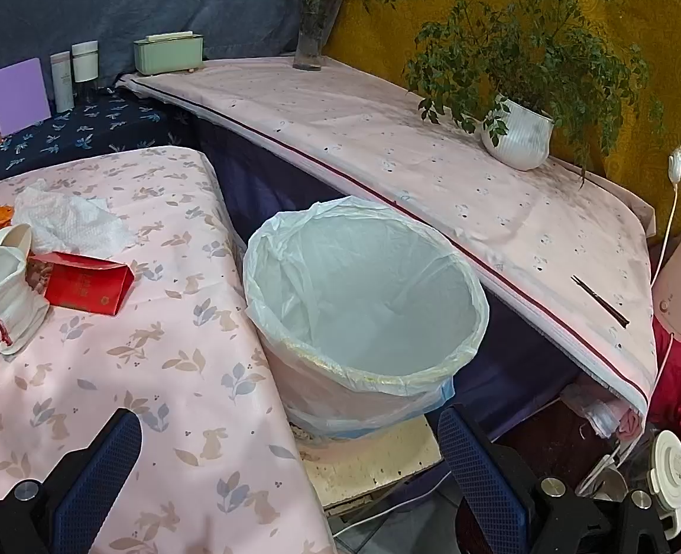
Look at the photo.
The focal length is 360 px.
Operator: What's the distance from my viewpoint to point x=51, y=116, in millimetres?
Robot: about 721 mm
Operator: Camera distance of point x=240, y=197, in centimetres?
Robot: about 92.1 cm
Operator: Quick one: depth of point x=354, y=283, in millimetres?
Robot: about 513 mm
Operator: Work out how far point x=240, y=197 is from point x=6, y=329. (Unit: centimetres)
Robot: about 75.5 cm
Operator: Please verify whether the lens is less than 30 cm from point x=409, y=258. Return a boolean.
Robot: false
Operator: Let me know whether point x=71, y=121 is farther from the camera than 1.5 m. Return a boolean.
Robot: false
